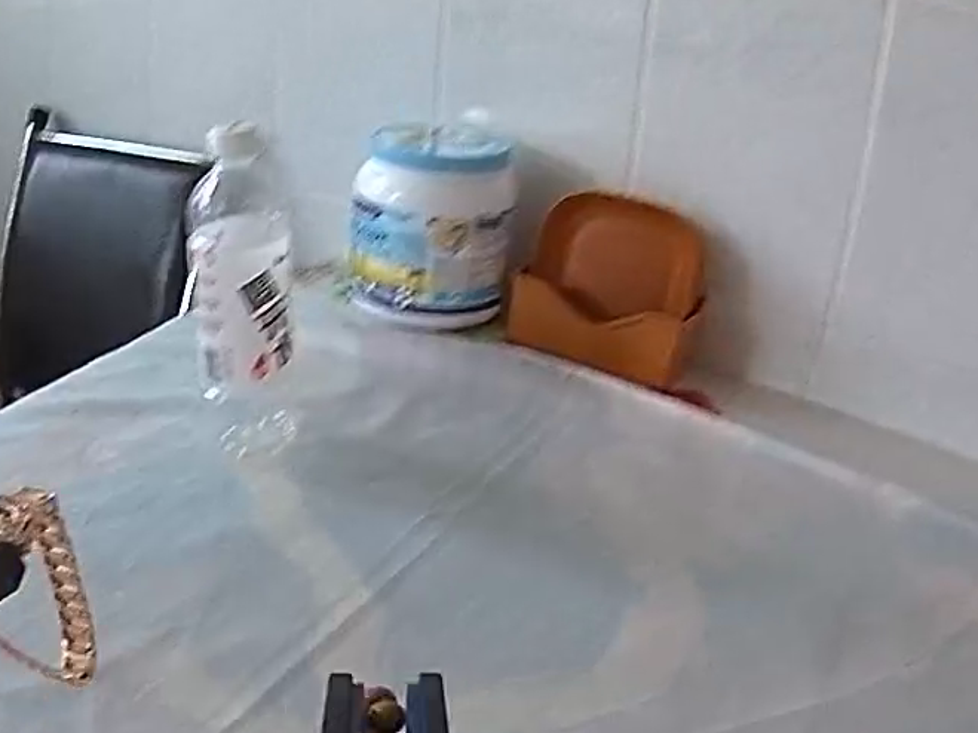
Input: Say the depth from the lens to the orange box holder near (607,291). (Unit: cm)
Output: roughly 75.8 centimetres
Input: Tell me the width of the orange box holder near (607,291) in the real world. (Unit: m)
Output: roughly 0.153 metres
